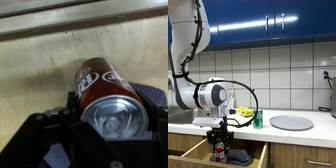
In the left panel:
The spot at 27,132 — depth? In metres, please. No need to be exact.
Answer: roughly 0.10 metres
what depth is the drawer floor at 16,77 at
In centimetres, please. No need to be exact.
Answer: roughly 26 centimetres
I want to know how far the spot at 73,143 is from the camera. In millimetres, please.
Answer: roughly 100 millimetres
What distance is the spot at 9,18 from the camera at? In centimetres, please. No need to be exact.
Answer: roughly 14 centimetres
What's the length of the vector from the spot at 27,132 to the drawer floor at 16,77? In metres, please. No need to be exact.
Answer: roughly 0.18 metres
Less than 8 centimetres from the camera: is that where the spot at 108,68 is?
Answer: no
